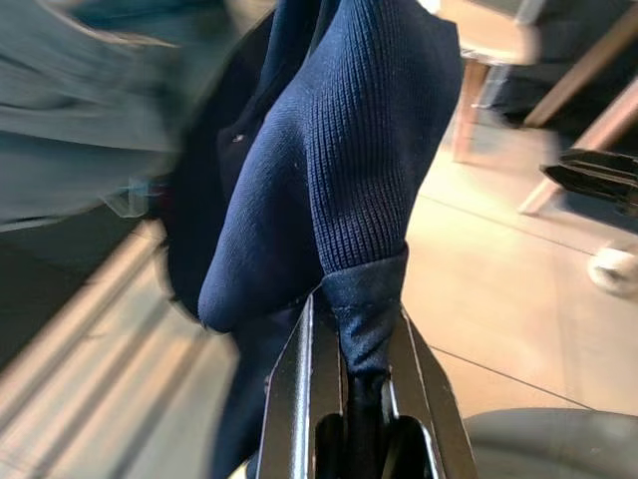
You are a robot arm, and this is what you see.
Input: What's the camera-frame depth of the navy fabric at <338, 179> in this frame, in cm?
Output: 7.7 centimeters.
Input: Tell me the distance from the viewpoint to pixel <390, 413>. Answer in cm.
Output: 6.7 centimeters.
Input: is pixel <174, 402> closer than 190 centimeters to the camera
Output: Yes.
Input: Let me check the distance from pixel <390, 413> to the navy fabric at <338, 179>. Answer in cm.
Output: 4.2 centimeters.
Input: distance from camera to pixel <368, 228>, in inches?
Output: 3.0 inches.
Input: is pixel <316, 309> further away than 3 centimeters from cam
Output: Yes.
